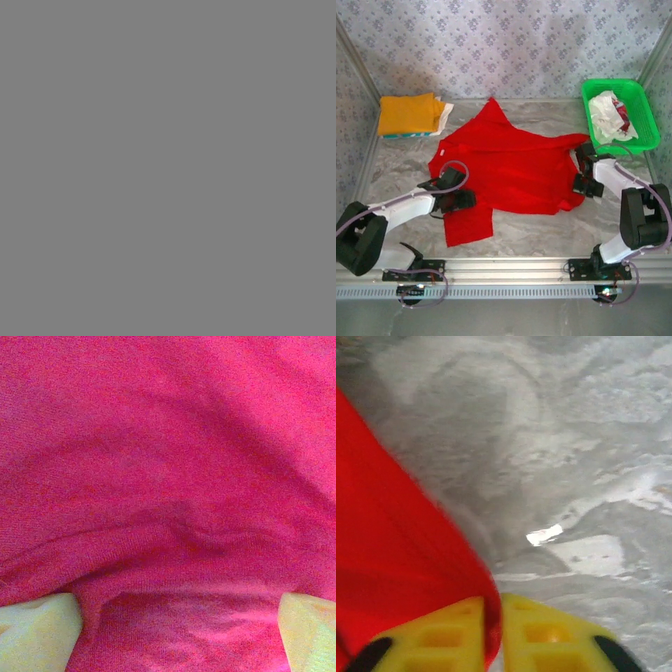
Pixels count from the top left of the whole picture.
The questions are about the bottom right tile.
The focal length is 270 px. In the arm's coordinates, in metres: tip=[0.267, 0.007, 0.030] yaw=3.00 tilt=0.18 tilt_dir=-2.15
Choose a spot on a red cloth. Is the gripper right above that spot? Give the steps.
Red cloth: pixel (349, 532)
Going straight down, the gripper lands at: (488, 577)
Gap right in the picture ≈ -0.047 m
Gap up in the picture ≈ 0.026 m
Picture right, in the arm's axes = (cos(yaw), sin(yaw)) = (cos(3.00), sin(3.00)) = (-0.990, 0.141)
Picture up, in the arm's axes = (-sin(yaw), cos(yaw)) = (-0.141, -0.990)
Move = gap right × picture right + gap up × picture up = -0.047 × (-0.990, 0.141) + 0.026 × (-0.141, -0.990) = (0.043, -0.032) m
New position = tip + move = (0.267, 0.007) + (0.043, -0.032) = (0.310, -0.025) m
Length of the move = √(0.043² + (-0.032)²) = 0.054 m
Lined up (within 0.02 m)? 0.054 ≥ 0.02, so no
